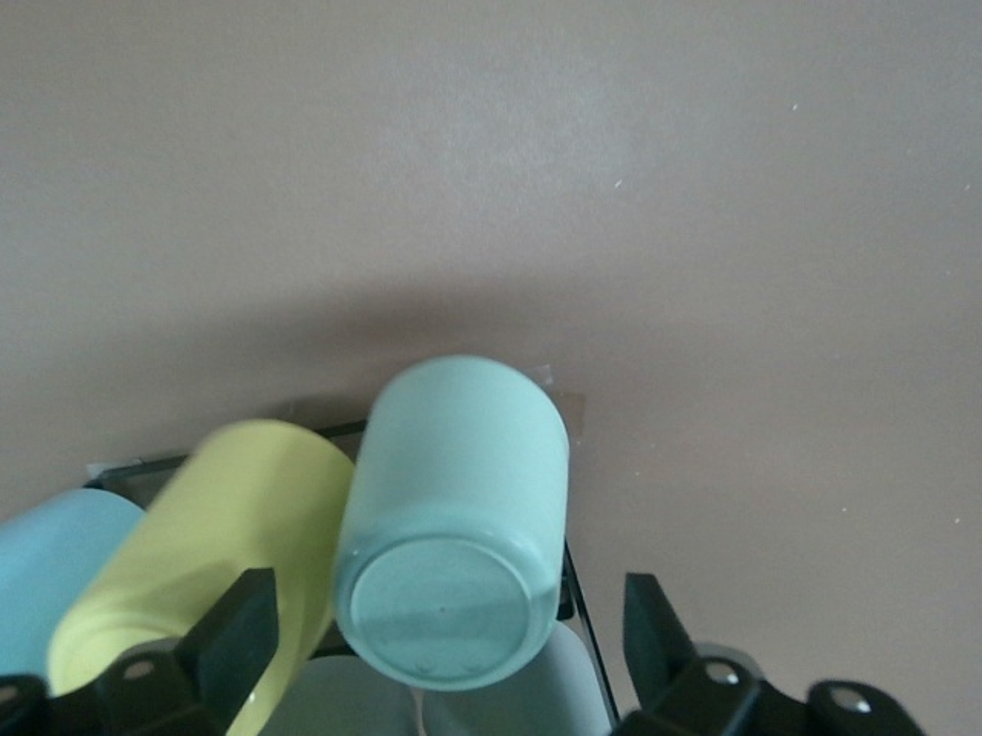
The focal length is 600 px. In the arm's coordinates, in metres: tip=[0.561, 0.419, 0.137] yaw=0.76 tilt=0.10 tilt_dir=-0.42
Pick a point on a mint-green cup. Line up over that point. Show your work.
Mint-green cup: at (453, 522)
Where the gripper would land: (455, 586)
Error right in the picture: about -0.001 m
Error up in the picture: about 0.023 m
Picture right, in the arm's axes = (cos(yaw), sin(yaw)) = (cos(0.76), sin(0.76)) = (0.725, 0.689)
Picture up, in the arm's axes = (-sin(yaw), cos(yaw)) = (-0.689, 0.725)
Move = error right * picture right + error up * picture up = -0.001 * (0.725, 0.689) + 0.023 * (-0.689, 0.725) = (-0.017, 0.016) m
Goal = tip + move = (0.561, 0.419) + (-0.017, 0.016) = (0.544, 0.435) m
Distance to move = sqrt((-0.017)^2 + 0.016^2) = 0.023 m
Lined up to begin with (within 0.02 m)? 0.023 >= 0.02, so no
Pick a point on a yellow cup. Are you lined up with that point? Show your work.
Yellow cup: at (207, 537)
Where the gripper would land: (455, 586)
Error right in the picture: about -0.071 m
Error up in the picture: about 0.011 m
Picture right, in the arm's axes = (cos(yaw), sin(yaw)) = (cos(0.76), sin(0.76)) = (0.725, 0.689)
Picture up, in the arm's axes = (-sin(yaw), cos(yaw)) = (-0.689, 0.725)
Move = error right * picture right + error up * picture up = -0.071 * (0.725, 0.689) + 0.011 * (-0.689, 0.725) = (-0.059, -0.041) m
Goal = tip + move = (0.561, 0.419) + (-0.059, -0.041) = (0.502, 0.378) m
Distance to move = sqrt((-0.059)^2 + (-0.041)^2) = 0.072 m
Lined up (within 0.02 m)? 0.072 >= 0.02, so no
